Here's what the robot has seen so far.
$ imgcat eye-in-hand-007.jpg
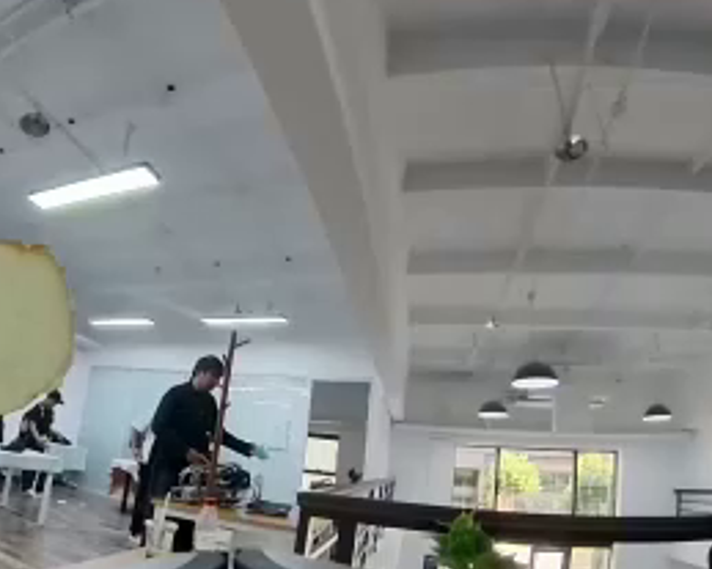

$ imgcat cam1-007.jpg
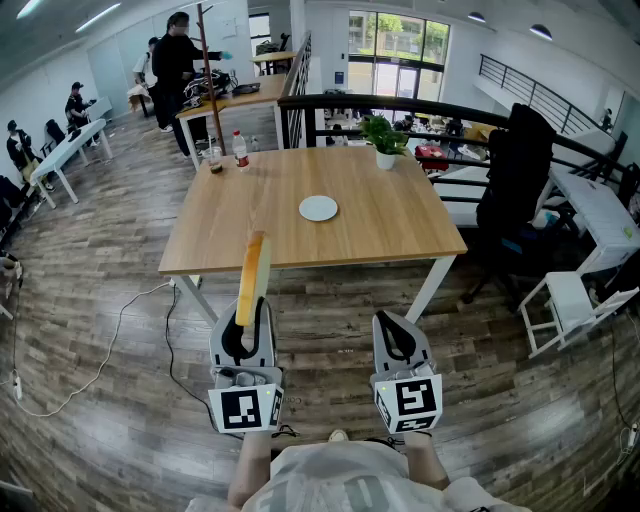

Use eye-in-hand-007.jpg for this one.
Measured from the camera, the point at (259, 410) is 20.5 ft away.
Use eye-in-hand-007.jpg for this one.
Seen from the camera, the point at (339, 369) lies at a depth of 21.4 ft.
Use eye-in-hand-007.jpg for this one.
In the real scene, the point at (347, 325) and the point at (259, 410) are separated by 6.5 ft, point to point.
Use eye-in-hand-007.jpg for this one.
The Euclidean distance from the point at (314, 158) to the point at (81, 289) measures 22.4 ft.
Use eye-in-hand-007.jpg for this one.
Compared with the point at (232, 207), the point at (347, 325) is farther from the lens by 7.3 ft.
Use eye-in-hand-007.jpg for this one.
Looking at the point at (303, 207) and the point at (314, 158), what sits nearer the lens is the point at (314, 158).
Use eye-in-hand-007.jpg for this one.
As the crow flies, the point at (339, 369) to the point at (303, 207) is 9.6 ft.
